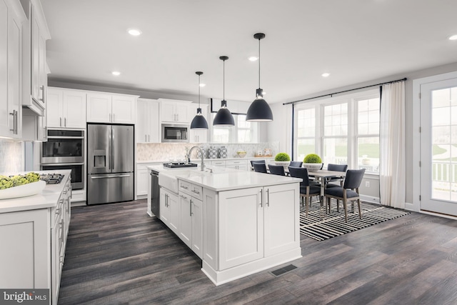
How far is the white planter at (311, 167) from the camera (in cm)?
482.8
